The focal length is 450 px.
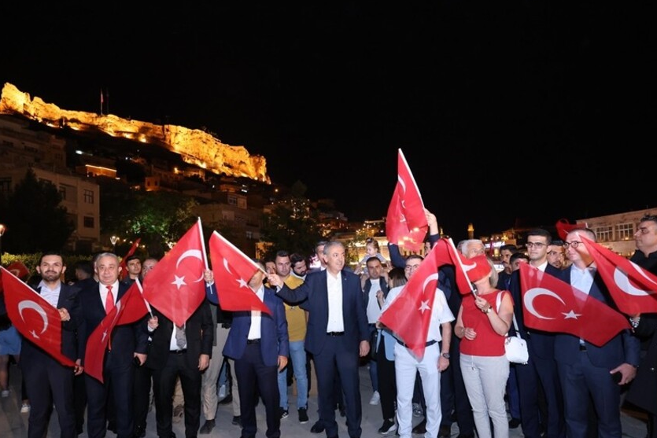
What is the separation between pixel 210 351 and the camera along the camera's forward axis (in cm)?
573

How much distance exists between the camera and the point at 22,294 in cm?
502

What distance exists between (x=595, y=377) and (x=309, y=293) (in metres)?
3.27

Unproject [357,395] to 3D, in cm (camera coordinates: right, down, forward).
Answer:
(36, 220, 545)

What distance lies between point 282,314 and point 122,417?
2207mm

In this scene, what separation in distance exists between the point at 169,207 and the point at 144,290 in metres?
53.5

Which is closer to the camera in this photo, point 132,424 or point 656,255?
point 656,255

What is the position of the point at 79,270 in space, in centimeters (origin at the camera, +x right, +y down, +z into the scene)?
(-398, 86, 731)

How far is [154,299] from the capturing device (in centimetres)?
515

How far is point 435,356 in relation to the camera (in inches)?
205

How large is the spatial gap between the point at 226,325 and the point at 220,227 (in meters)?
54.9

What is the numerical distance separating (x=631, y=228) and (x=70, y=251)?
49.8 metres

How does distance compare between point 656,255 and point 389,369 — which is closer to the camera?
point 656,255

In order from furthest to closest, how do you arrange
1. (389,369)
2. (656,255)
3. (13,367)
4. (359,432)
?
(13,367)
(389,369)
(359,432)
(656,255)

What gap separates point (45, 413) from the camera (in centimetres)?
510

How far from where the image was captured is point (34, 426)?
16.6 ft

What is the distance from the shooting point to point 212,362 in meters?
6.51

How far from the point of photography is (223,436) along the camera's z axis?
5918 mm

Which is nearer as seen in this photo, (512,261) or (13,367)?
(512,261)

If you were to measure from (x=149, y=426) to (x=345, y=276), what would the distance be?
147 inches

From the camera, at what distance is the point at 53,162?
5193 cm

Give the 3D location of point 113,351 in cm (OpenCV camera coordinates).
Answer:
(-256, 159, 536)

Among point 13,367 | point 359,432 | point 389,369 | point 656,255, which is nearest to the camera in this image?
point 656,255
